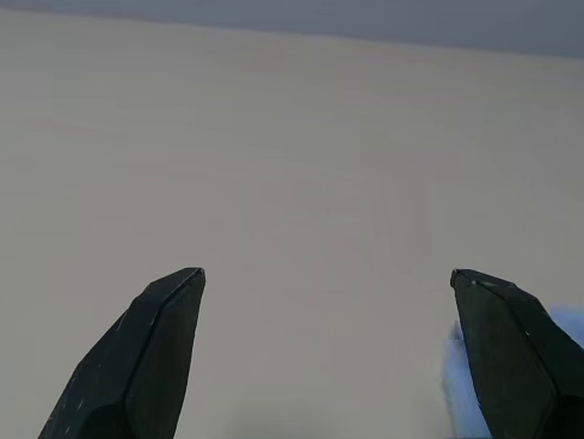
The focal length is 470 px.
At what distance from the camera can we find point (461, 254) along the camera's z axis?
29.2cm

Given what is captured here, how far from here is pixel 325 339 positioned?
0.719ft

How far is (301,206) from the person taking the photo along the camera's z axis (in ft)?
1.082

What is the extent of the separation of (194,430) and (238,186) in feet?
0.678

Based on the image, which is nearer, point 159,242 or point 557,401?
point 557,401

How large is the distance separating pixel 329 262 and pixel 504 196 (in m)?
0.175

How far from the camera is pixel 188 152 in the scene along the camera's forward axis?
39.8 centimetres

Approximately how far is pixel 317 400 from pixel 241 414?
3.1 cm

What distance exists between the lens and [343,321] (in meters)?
0.231

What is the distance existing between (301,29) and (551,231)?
55.6cm

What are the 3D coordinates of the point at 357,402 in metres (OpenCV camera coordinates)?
(0.027, 0.075, 0.189)

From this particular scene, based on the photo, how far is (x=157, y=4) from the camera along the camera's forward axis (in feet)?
2.503

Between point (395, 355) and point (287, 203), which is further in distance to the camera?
point (287, 203)

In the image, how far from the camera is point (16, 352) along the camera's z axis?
0.197 m

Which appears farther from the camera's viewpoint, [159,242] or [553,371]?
[159,242]

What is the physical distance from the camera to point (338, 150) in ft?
1.389

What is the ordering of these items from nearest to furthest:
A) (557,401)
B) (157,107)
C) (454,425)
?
(557,401), (454,425), (157,107)

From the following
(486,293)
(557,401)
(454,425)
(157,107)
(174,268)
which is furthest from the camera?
(157,107)

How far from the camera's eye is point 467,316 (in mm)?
111

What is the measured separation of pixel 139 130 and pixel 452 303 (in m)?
0.315

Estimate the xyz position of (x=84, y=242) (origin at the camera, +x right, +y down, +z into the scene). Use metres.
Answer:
(-0.123, 0.014, 0.273)

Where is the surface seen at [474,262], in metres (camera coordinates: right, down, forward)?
(0.110, 0.026, 0.285)

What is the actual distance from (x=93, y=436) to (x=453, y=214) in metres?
0.305
